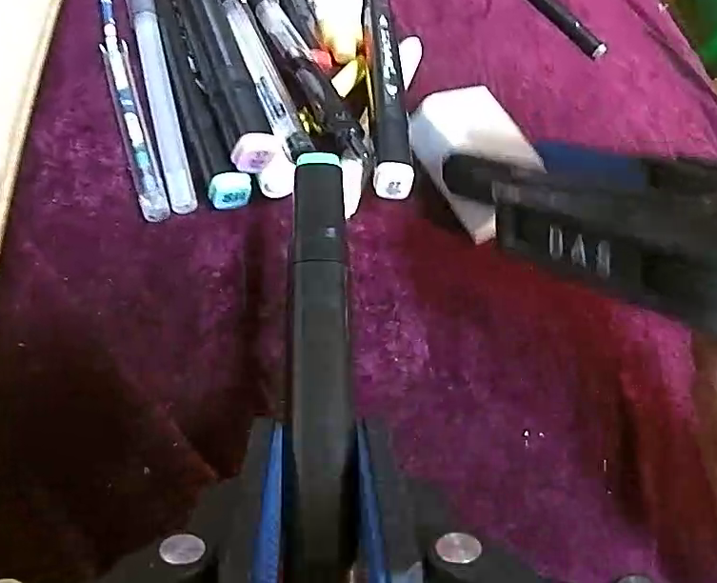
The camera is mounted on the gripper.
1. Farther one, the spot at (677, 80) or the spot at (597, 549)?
the spot at (677, 80)
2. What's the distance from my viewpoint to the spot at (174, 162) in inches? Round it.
7 inches
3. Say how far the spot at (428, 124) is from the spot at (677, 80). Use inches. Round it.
16 inches
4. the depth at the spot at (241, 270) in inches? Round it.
7 inches
